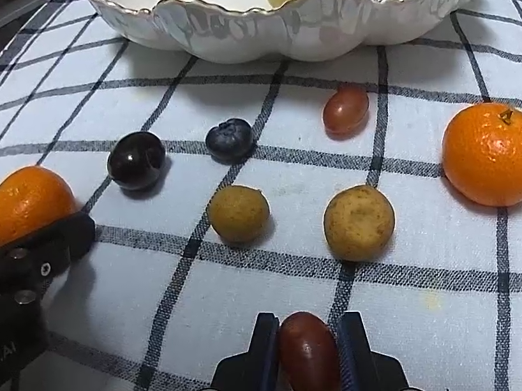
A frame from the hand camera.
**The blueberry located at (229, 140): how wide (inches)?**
approximately 0.8 in

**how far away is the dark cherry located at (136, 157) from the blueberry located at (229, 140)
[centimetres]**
approximately 4.2 cm

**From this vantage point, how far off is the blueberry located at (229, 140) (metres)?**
approximately 0.170 m

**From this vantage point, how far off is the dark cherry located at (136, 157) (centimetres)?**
approximately 15.8 cm

